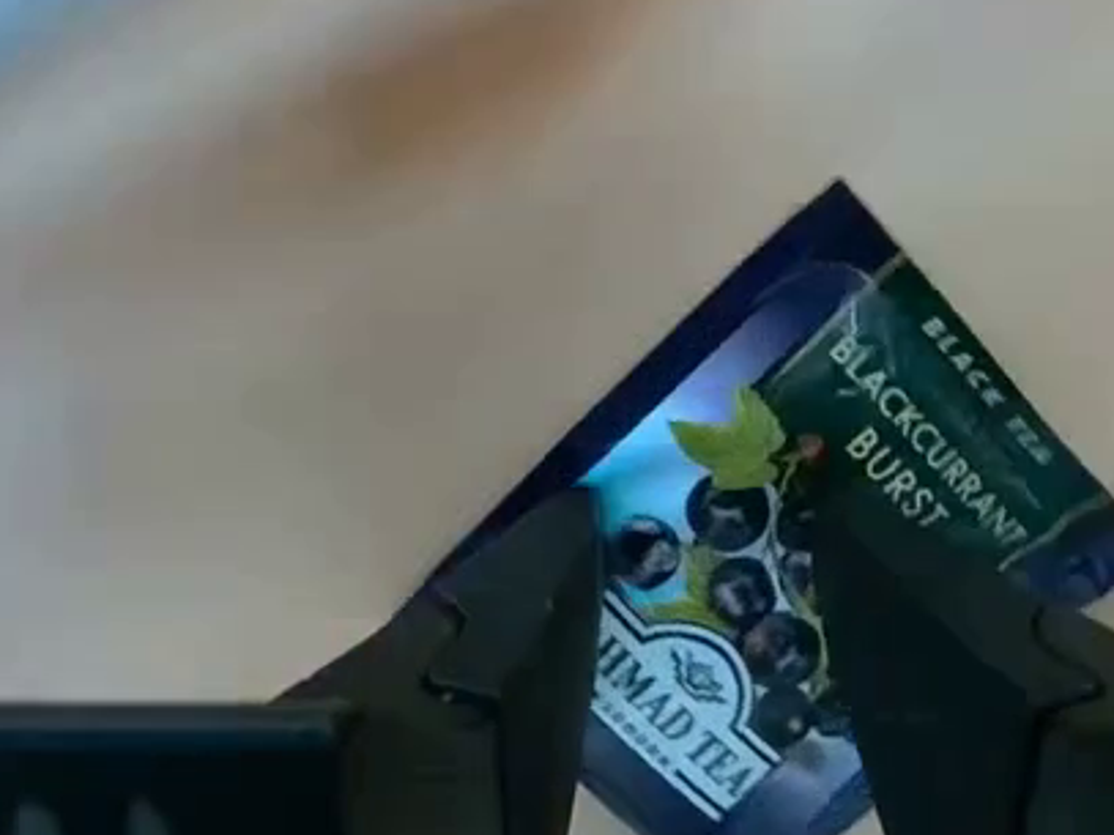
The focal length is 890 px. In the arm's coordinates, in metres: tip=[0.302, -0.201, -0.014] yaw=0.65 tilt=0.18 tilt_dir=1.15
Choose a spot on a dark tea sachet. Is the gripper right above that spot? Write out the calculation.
Dark tea sachet: pixel (855, 532)
Spot straight below the gripper: (721, 530)
Error right in the picture ≈ 0.010 m
Error up in the picture ≈ 0.008 m
Picture right, in the arm's axes = (cos(yaw), sin(yaw)) = (cos(0.65), sin(0.65)) = (0.796, 0.605)
Picture up, in the arm's axes = (-sin(yaw), cos(yaw)) = (-0.605, 0.796)
Move = error right × picture right + error up × picture up = 0.010 × (0.796, 0.605) + 0.008 × (-0.605, 0.796) = (0.003, 0.012) m
Goal = tip + move = (0.302, -0.201) + (0.003, 0.012) = (0.305, -0.189) m
Distance to move = √(0.003² + 0.012²) = 0.012 m
Lined up (within 0.02 m)? 0.012 < 0.02, so yes
